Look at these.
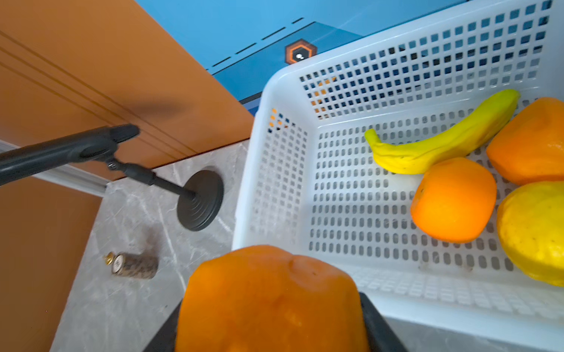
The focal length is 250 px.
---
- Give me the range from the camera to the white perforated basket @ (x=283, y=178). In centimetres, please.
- I'd estimate 34.6 cm.
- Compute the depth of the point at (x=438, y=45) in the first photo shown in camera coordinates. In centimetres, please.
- Its depth is about 26.1 cm.
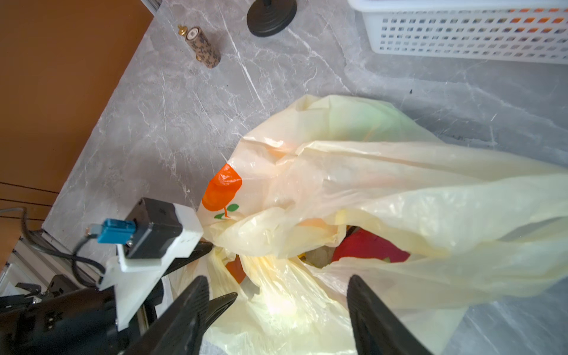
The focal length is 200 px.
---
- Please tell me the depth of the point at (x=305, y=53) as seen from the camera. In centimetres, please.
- Maybe 38.5 cm.
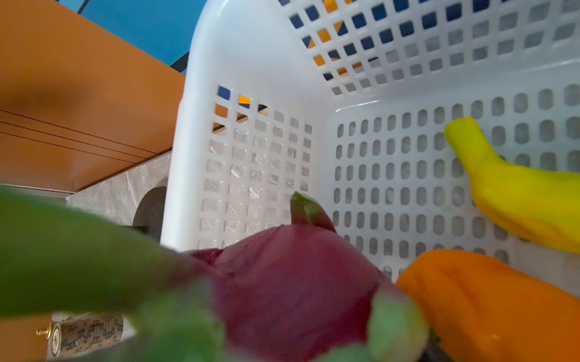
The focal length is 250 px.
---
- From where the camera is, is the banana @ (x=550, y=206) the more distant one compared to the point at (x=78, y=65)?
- Nope.
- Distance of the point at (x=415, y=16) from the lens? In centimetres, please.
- The camera is 13.0 cm from the point at (x=415, y=16).
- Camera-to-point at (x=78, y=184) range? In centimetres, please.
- Somewhere near 54.6 cm.
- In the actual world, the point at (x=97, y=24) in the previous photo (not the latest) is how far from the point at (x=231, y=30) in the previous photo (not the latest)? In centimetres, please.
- My estimate is 39.7 cm.
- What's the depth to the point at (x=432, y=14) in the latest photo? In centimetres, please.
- 12.8 cm.
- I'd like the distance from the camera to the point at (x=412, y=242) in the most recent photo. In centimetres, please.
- Somewhere near 15.6 cm.
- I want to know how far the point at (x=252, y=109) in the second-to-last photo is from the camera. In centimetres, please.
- The camera is 38.5 cm from the point at (x=252, y=109) in the second-to-last photo.
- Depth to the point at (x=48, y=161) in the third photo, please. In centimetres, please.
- About 42.6 cm.
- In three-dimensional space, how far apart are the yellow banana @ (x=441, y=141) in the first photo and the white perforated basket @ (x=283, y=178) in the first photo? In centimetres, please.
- roughly 18.9 cm
